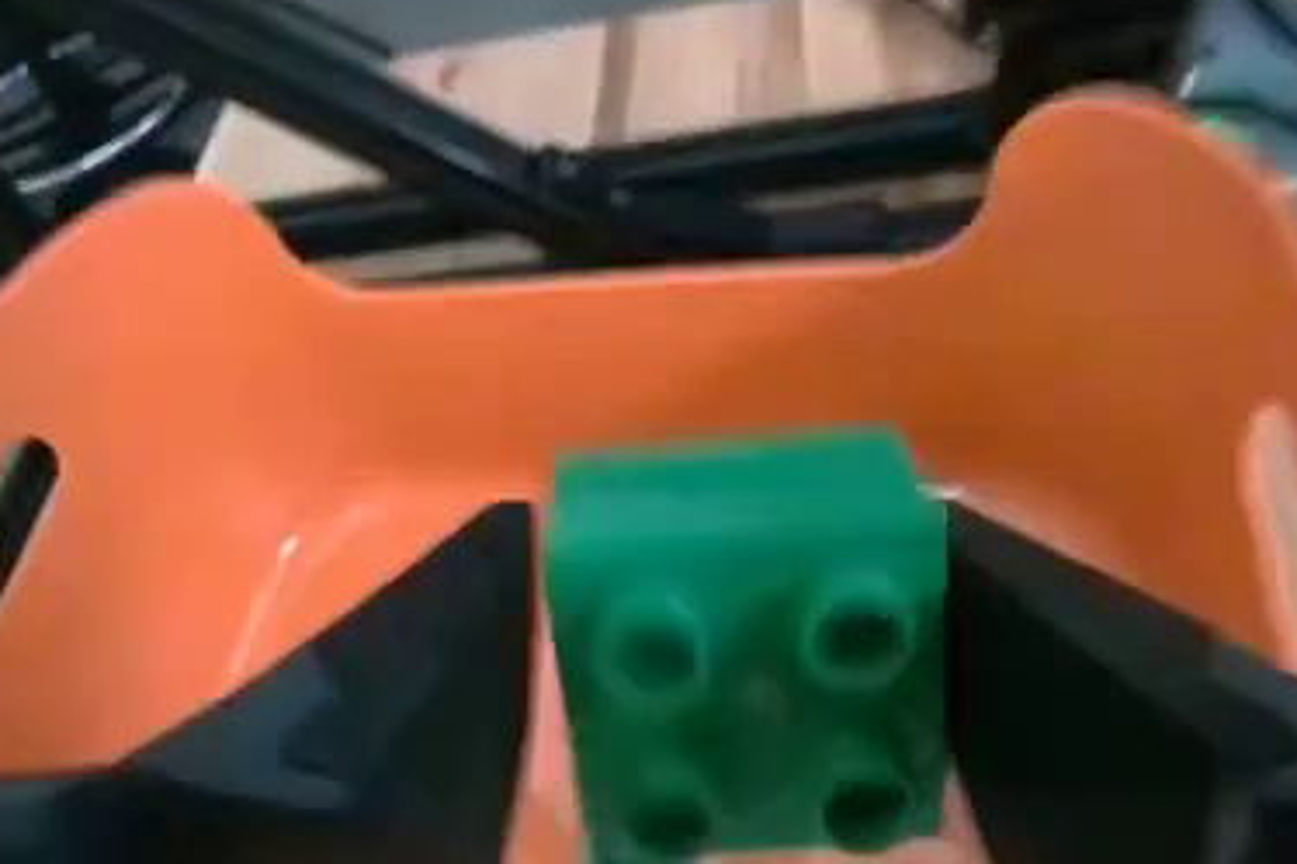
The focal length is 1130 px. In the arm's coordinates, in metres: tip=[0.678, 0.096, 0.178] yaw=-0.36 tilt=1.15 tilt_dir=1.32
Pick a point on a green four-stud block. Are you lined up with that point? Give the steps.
Green four-stud block: at (750, 636)
Going straight down, the gripper lands at: (740, 542)
Gap right in the image ≈ 0.002 m
Gap up in the image ≈ -0.016 m
Image right, in the arm's axes = (cos(yaw), sin(yaw)) = (cos(-0.36), sin(-0.36)) = (0.936, -0.352)
Image up, in the arm's axes = (-sin(yaw), cos(yaw)) = (0.352, 0.936)
Move = gap right × image right + gap up × image up = 0.002 × (0.936, -0.352) + (-0.016) × (0.352, 0.936) = (-0.004, -0.016) m
Goal = tip + move = (0.678, 0.096) + (-0.004, -0.016) = (0.674, 0.080) m
Length of the move = √((-0.004)² + (-0.016)²) = 0.016 m
Lined up (within 0.02 m)? 0.016 < 0.02, so yes
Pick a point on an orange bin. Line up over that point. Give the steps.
Orange bin: at (164, 386)
Going straight down, the gripper lands at: (740, 542)
Gap right in the image ≈ -0.156 m
Gap up in the image ≈ 0.130 m
Image right, in the arm's axes = (cos(yaw), sin(yaw)) = (cos(-0.36), sin(-0.36)) = (0.936, -0.352)
Image up, in the arm's axes = (-sin(yaw), cos(yaw)) = (0.352, 0.936)
Move = gap right × image right + gap up × image up = -0.156 × (0.936, -0.352) + 0.130 × (0.352, 0.936) = (-0.100, 0.177) m
Goal = tip + move = (0.678, 0.096) + (-0.100, 0.177) = (0.578, 0.273) m
Length of the move = √((-0.100)² + 0.177²) = 0.203 m
Lined up before moving (within 0.02 m)? 0.203 ≥ 0.02, so no
